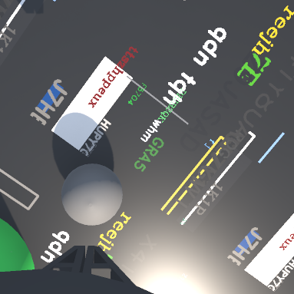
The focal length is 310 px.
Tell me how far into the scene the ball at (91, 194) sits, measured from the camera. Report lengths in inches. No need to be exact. Looks like 7 inches.
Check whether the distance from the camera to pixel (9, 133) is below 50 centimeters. yes
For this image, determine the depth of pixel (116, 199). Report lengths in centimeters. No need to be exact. I'd estimate 19 centimeters.
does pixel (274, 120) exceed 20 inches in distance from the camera no
